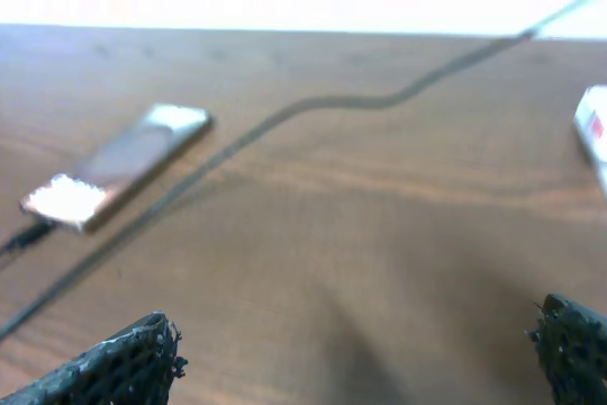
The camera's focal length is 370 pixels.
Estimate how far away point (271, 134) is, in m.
0.356
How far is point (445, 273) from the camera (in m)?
0.234
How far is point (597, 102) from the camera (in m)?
0.288
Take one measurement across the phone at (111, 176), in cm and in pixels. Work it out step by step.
Physical size ~ 16.4 cm
Opposite edges: (50, 220), (204, 110)
Apparent size = sqrt((204 - 50)**2 + (220 - 110)**2) = 189 px
